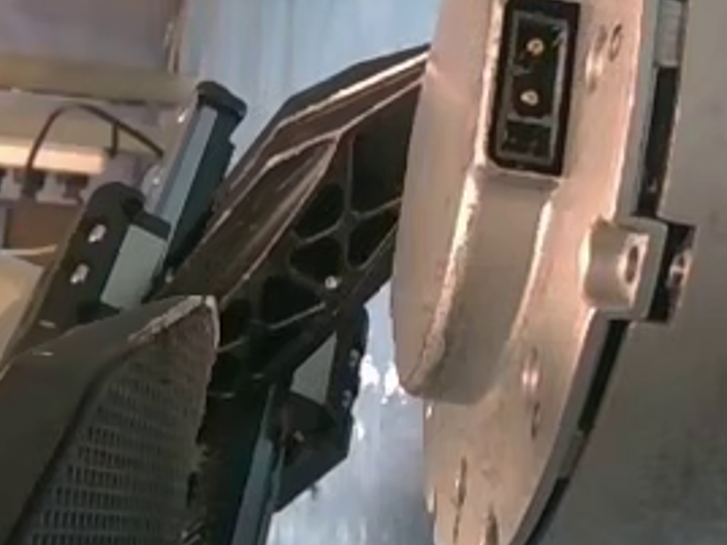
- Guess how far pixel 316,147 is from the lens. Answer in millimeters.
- 156mm
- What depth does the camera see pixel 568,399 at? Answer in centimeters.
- 8.5cm
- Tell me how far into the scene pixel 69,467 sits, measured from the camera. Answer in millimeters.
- 74mm
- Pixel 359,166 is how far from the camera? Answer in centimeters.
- 15.5cm
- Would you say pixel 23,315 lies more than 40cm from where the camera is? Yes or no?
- no
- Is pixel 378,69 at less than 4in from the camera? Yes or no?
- no
